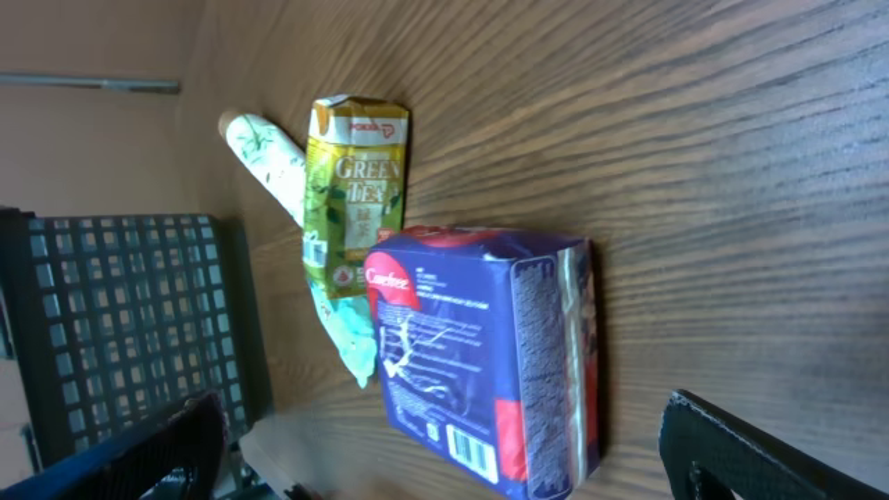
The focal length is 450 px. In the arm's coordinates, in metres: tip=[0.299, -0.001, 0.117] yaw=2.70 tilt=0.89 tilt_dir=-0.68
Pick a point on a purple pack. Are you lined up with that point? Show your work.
Purple pack: pixel (479, 292)
Where the gripper would land if lowered vertically: (693, 291)
Offset right in the picture ≈ -0.063 m
Offset up in the picture ≈ -0.007 m
Picture right, in the arm's axes = (cos(yaw), sin(yaw)) = (cos(2.70), sin(2.70)) = (-0.904, 0.427)
Picture up, in the arm's axes = (-sin(yaw), cos(yaw)) = (-0.427, -0.904)
Move = offset right × picture right + offset up × picture up = -0.063 × (-0.904, 0.427) + (-0.007) × (-0.427, -0.904) = (0.060, -0.021) m
New position = tip + move = (0.299, -0.001) + (0.060, -0.021) = (0.359, -0.022) m
Distance to move = √(0.060² + (-0.021)²) = 0.064 m
Lined up (within 0.02 m)? 0.064 ≥ 0.02, so no
